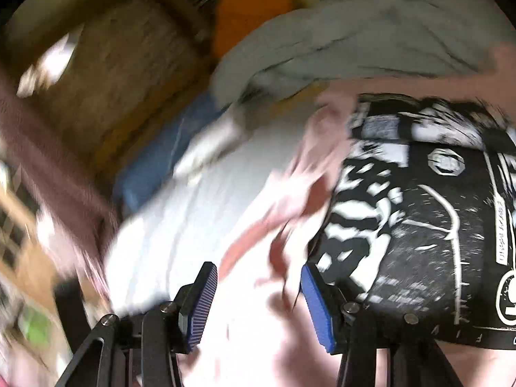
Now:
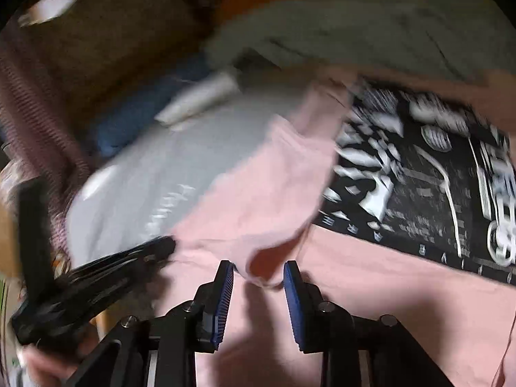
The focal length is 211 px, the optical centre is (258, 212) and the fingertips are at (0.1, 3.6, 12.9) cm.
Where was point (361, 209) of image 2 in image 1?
[351, 282]
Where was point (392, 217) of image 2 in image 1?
[383, 286]
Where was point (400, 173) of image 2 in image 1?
[398, 222]
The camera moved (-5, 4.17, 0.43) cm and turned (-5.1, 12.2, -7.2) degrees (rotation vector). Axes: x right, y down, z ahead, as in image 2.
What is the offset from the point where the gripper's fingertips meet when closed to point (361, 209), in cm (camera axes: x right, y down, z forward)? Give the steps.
In image 1: (351, 282)
Lens distortion: large, but it has little effect on this depth
With the camera's turn undone = (351, 282) rotated by (5.1, -12.2, 7.2) degrees = (292, 265)
Disparity in x = 292 - 361 = -69 px
Pixels from centre = 292 - 258 = 34 px
Depth = (focal length × move right - pixels from centre × move ahead) / disparity = (211 × (-5) - 34 × 0.43) / (-69) = (-1055 - 14.62) / (-69) = -1069.62 / (-69) = 15.5 cm
Right of the camera ≈ 8.3 cm
Down from the camera ≈ -0.2 cm
Offset = (right, down, depth) - fingertips = (8.3, -0.2, 15.5) - (0.1, 3.6, 12.9) = (8.2, -3.8, 2.6) cm
Would the fingertips close on that exact spot? no
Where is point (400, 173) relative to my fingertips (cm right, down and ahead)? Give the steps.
In image 1: (398, 222)
Lens distortion: too large to triangulate
Estimated depth ≈ 15.5 cm
Right of the camera ≈ 12.7 cm
Down from the camera ≈ -3.5 cm
Offset = (right, down, depth) - fingertips = (12.7, -3.5, 15.5) - (0.1, 3.6, 12.9) = (12.6, -7.1, 2.6) cm
Would the fingertips close on that exact spot? no
